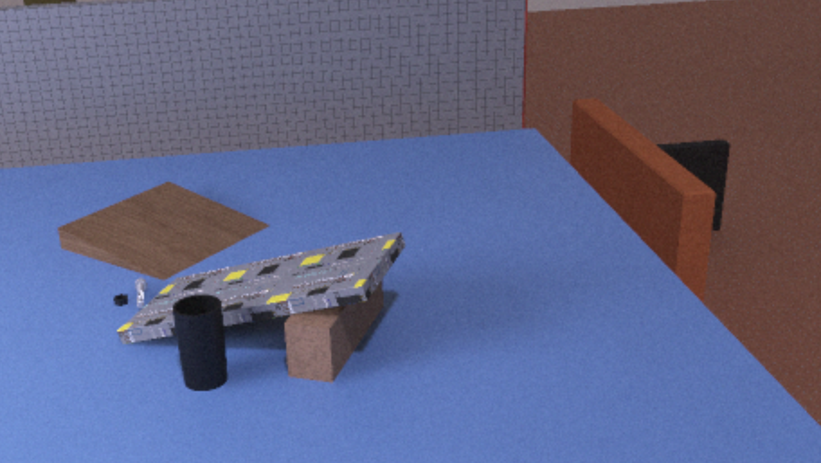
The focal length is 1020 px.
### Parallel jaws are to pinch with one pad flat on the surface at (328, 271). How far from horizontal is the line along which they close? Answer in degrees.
around 73 deg

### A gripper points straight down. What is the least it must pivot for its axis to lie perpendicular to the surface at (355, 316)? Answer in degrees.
around 90 deg

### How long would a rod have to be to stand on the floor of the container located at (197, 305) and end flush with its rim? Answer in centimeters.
around 5 cm

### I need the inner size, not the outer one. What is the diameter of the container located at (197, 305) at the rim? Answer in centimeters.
around 3 cm

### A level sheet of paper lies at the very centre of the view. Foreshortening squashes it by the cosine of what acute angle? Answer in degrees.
around 67 deg

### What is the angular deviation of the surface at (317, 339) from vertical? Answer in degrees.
around 0 deg

